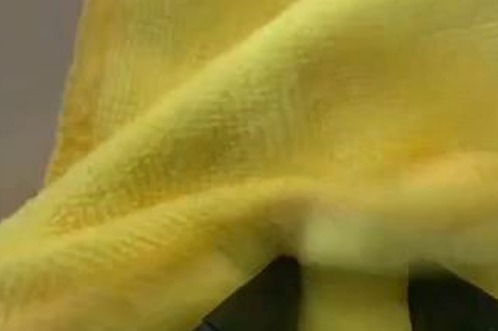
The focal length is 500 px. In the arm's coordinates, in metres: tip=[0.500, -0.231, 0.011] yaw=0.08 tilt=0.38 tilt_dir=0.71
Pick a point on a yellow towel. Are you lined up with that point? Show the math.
Yellow towel: at (318, 103)
Going straight down, the gripper lands at: (359, 285)
Offset right in the picture ≈ -0.011 m
Offset up in the picture ≈ 0.038 m
Picture right, in the arm's axes = (cos(yaw), sin(yaw)) = (cos(0.08), sin(0.08)) = (0.997, 0.080)
Picture up, in the arm's axes = (-sin(yaw), cos(yaw)) = (-0.080, 0.997)
Move = offset right × picture right + offset up × picture up = -0.011 × (0.997, 0.080) + 0.038 × (-0.080, 0.997) = (-0.014, 0.037) m
New position = tip + move = (0.500, -0.231) + (-0.014, 0.037) = (0.486, -0.194) m
Length of the move = √((-0.014)² + 0.037²) = 0.040 m
Lined up (within 0.02 m)? 0.040 ≥ 0.02, so no
